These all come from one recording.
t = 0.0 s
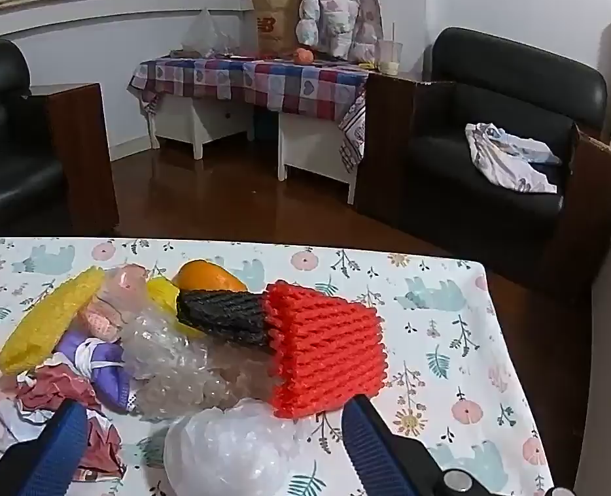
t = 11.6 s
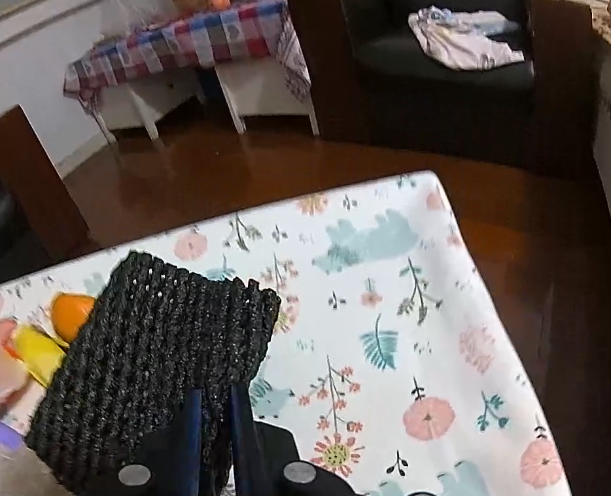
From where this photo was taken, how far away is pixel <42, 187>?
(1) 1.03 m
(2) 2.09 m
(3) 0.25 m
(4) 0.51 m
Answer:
(1) 1.03 m
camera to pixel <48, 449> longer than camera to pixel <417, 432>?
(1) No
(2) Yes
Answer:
(1) No
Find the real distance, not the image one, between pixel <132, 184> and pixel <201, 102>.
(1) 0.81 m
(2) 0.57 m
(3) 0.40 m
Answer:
(1) 0.81 m
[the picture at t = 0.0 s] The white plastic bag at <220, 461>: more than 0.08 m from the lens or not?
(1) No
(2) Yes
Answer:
(2) Yes
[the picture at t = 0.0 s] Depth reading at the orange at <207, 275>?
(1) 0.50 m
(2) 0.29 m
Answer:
(2) 0.29 m
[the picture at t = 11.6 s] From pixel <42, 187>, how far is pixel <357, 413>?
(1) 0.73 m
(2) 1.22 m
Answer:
(2) 1.22 m
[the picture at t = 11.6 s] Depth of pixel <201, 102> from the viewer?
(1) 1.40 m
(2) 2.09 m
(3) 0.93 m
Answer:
(2) 2.09 m
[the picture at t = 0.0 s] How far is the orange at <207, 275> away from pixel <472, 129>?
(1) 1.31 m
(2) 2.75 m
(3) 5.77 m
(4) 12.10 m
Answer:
(1) 1.31 m
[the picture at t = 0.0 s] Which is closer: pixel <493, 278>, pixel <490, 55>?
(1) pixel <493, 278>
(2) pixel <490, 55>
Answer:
(1) pixel <493, 278>
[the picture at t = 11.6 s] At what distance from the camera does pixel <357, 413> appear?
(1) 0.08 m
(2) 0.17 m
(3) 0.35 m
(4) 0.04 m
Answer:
(2) 0.17 m
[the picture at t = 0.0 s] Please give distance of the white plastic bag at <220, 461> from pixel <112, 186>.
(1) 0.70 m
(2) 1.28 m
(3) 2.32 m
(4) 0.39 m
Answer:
(2) 1.28 m
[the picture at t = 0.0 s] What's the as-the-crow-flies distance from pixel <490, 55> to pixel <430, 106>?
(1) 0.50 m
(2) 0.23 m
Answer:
(1) 0.50 m
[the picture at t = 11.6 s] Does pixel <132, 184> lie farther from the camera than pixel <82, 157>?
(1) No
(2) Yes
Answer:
(1) No
